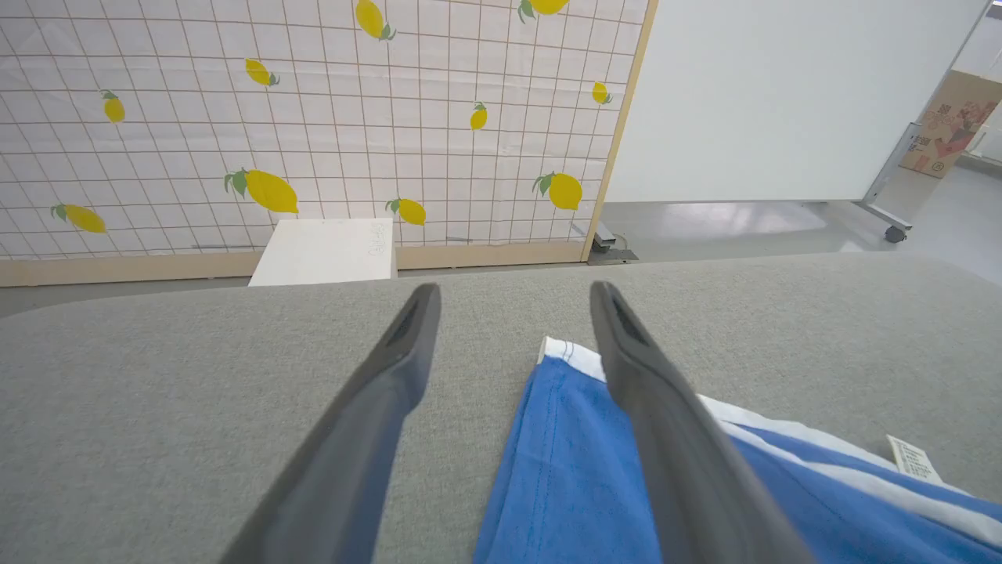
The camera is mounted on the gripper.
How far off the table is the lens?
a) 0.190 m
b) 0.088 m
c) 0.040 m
a) 0.190 m
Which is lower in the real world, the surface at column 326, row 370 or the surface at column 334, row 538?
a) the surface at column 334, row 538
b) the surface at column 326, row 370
b) the surface at column 326, row 370
